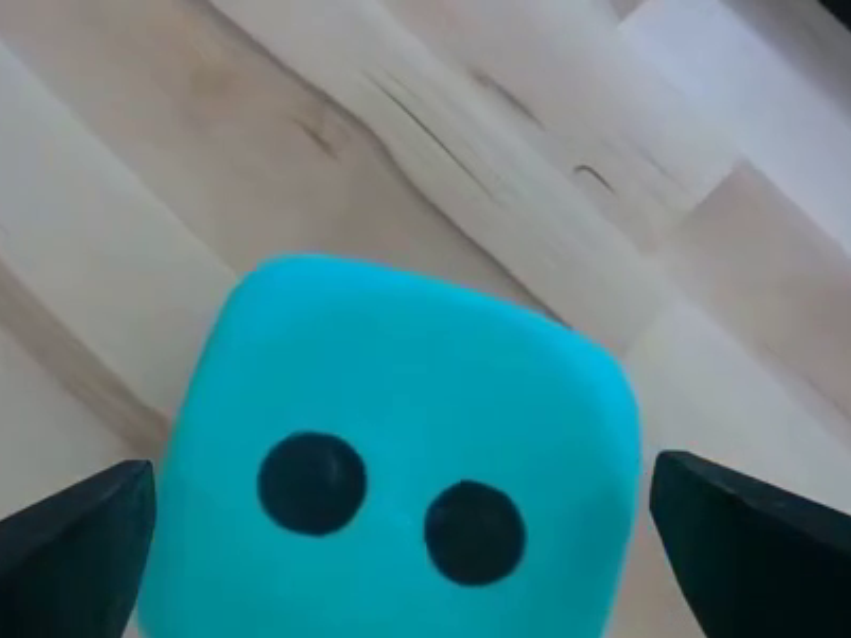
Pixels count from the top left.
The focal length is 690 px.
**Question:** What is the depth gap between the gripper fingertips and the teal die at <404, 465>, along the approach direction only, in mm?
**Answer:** Roughly 7 mm.

